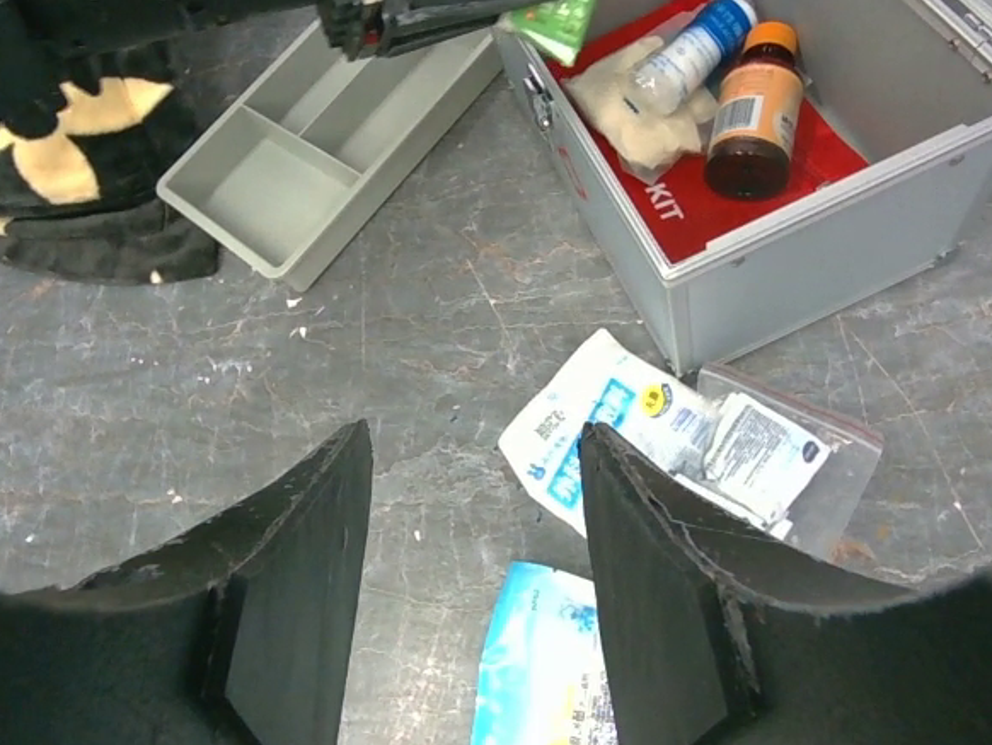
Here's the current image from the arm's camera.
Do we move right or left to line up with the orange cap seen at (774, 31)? right
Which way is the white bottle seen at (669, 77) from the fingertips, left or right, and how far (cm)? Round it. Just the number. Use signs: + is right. 10
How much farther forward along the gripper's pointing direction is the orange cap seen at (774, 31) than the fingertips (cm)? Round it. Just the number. 32
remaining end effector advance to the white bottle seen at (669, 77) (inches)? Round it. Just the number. 11
